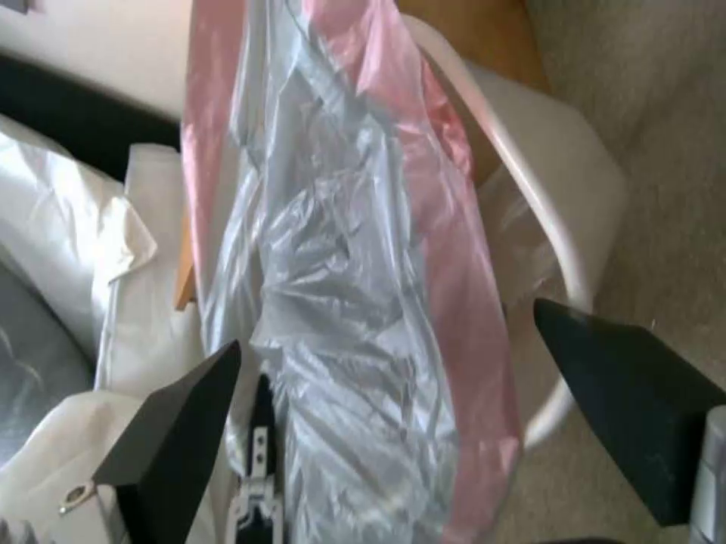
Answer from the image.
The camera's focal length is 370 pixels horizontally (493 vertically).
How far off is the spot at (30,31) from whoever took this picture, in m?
0.568m.
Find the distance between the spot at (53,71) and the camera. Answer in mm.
617mm.
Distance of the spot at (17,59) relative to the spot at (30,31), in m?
0.054m.
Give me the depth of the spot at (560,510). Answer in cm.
46.7cm.
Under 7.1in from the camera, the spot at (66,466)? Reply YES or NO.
NO.
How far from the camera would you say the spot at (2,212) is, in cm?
57.3cm.
